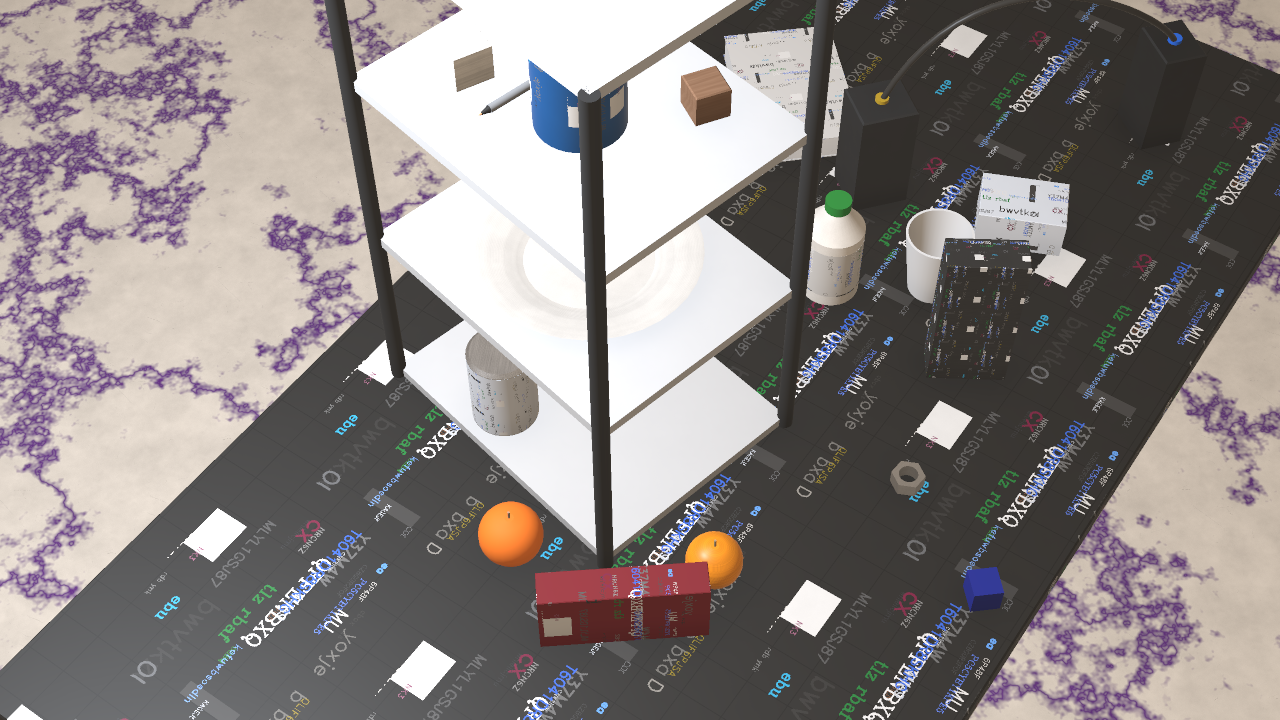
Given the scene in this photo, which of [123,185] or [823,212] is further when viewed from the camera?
[123,185]

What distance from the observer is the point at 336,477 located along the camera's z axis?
198.3 centimetres

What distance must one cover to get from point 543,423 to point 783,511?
283 millimetres

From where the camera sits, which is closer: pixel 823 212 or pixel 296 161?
pixel 823 212

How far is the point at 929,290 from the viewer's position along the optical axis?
211.1cm

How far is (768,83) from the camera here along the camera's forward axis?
2316 mm

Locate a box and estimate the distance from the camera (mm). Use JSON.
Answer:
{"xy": [1023, 211], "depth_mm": 2151}

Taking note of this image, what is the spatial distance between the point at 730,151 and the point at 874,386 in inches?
19.46

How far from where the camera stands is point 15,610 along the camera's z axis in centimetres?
273.0

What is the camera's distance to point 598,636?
184.5 cm

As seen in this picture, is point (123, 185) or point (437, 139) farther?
point (123, 185)

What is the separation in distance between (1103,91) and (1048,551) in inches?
28.23

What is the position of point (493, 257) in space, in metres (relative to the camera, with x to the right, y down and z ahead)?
(-0.149, -0.104, 1.853)

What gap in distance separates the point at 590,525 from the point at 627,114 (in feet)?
1.587

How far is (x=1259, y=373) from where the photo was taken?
2.999 m

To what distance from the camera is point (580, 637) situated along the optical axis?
184.4 centimetres

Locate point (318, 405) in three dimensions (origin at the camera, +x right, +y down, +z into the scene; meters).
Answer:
(-0.361, 0.051, 2.044)

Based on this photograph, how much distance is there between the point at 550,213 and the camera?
1608mm
